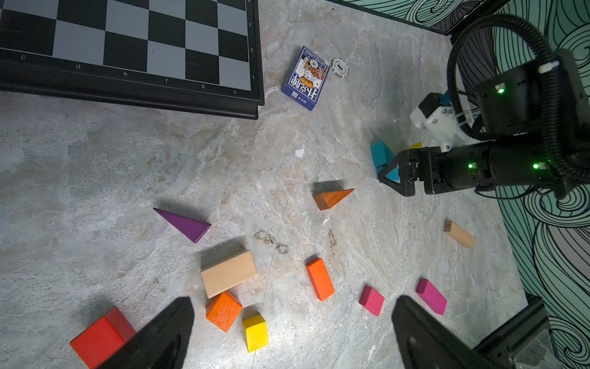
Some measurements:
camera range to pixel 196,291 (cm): 24.8
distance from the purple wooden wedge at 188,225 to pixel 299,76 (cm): 26.8
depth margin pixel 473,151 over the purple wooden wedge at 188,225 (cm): 4.8
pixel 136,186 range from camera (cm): 24.4
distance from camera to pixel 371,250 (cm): 35.5
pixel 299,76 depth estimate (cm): 33.8
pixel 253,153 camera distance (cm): 30.6
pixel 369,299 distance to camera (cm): 32.2
